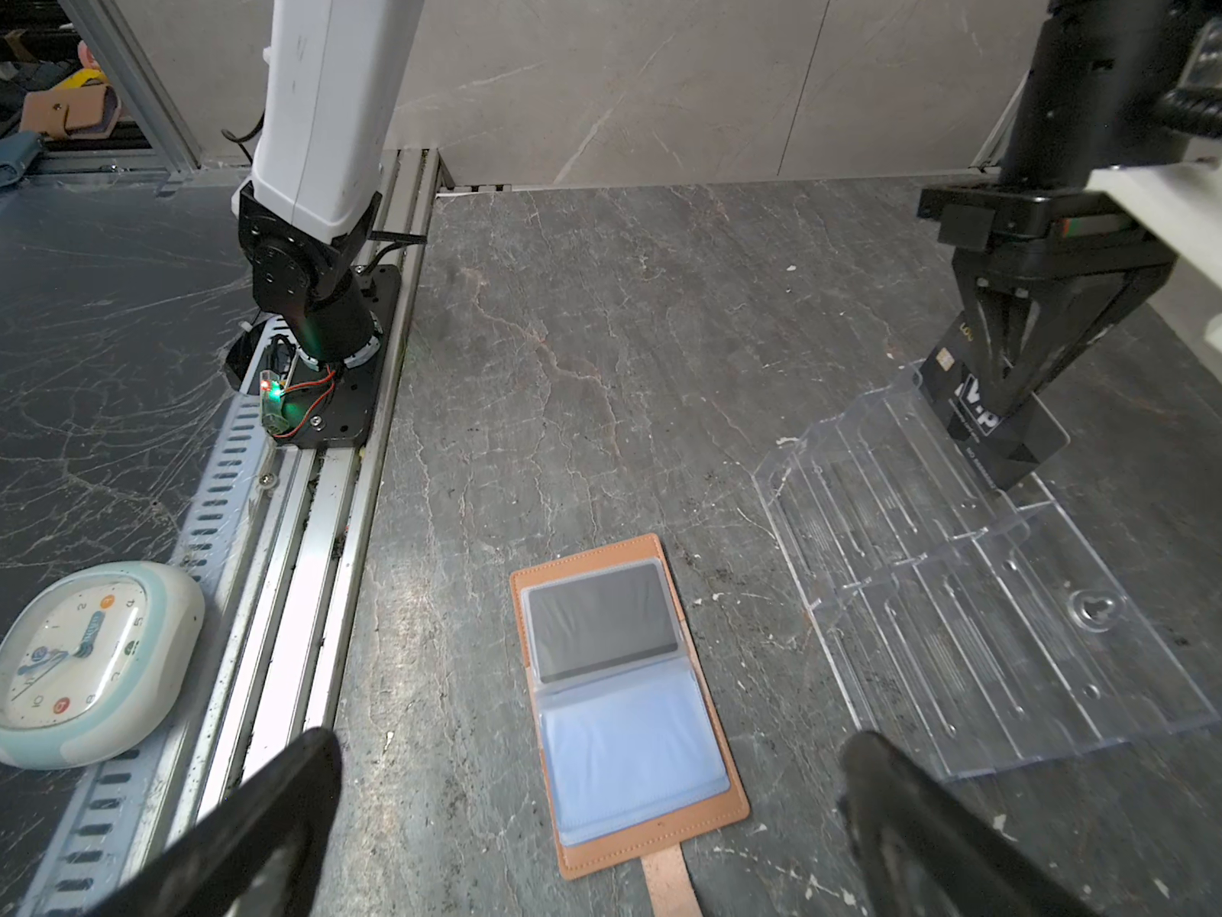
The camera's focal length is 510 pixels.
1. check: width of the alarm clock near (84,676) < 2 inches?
No.
